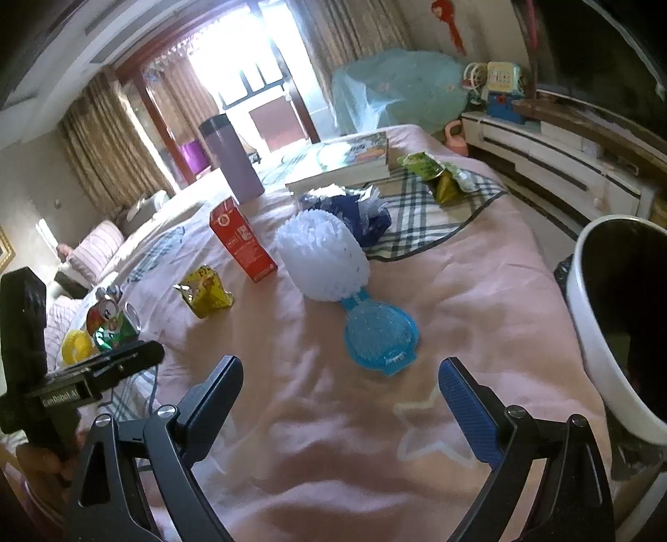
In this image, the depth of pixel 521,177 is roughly 95.2 cm.
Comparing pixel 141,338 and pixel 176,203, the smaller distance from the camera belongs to pixel 141,338.
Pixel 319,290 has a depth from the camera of 18.6 cm.
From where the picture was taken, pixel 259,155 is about 332.7 cm away.
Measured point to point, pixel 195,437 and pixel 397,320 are 12.5 cm apart.
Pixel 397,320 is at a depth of 15.2 cm.
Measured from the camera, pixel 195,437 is 6.1 cm away.
